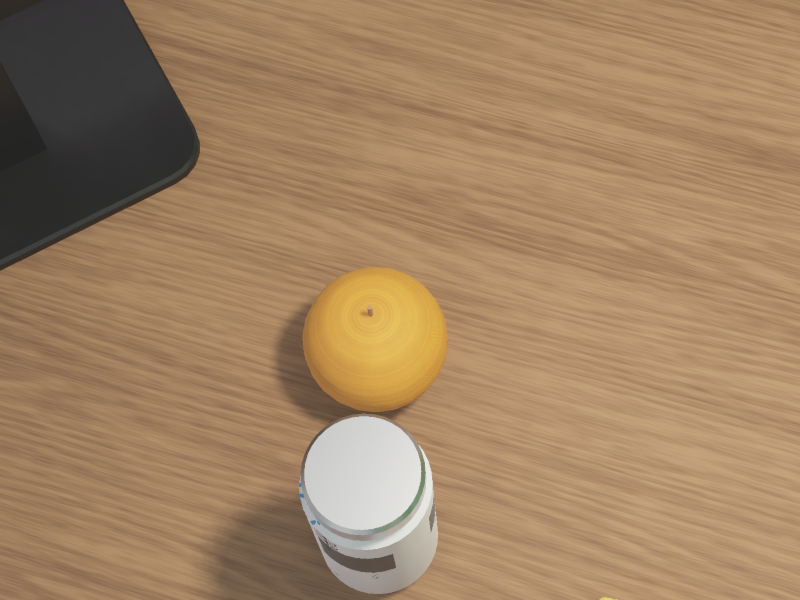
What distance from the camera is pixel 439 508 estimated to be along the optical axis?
820mm

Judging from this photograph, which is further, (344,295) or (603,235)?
(603,235)

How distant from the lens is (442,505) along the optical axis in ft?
2.693

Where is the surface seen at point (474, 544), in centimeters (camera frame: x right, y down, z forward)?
(3.9, 12.9, 81.2)

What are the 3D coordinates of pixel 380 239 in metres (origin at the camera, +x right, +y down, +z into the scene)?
(-0.011, -0.035, 0.882)

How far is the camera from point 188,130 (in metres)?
0.904

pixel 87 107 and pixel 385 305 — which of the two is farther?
pixel 87 107

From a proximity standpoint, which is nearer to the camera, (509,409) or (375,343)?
(375,343)

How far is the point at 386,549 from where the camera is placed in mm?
712

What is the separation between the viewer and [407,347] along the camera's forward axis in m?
0.787

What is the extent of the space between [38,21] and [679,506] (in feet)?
1.575

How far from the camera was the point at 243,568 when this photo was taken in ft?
2.668

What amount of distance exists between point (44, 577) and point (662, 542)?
0.328 m

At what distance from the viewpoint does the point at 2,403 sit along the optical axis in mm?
855

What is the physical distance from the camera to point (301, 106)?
3.013 feet

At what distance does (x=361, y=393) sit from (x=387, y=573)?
95 millimetres

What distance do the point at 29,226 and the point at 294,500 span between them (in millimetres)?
225
